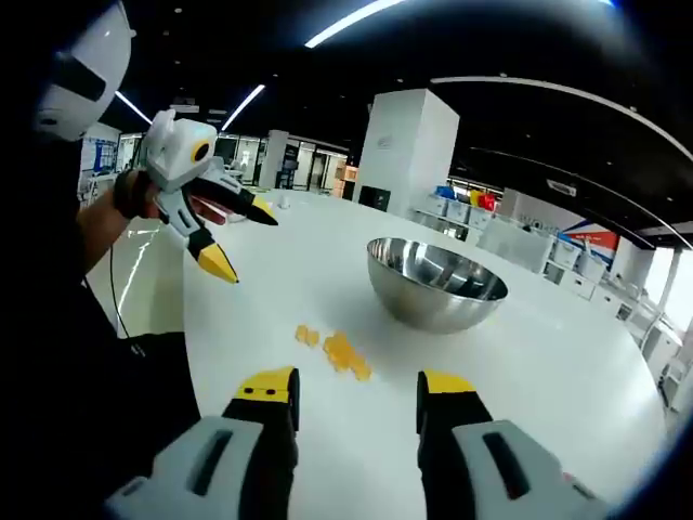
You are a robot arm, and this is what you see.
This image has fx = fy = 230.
Input: What's the distance from my viewpoint to the spot at x=450, y=220, in m?
Output: 2.53 m
Input: Looking at this photo, what's the depth of the spot at x=393, y=153, in m?
Output: 2.94 m
Input: For this photo, is the spot at x=436, y=159 or the spot at x=206, y=338 closer to the camera?
Output: the spot at x=206, y=338
Input: am i right that the spot at x=323, y=174 is further from camera than the spot at x=336, y=332
(Y/N)
Output: Y
Input: depth from camera for the spot at x=525, y=219
I need it in m.
Output: 6.54 m
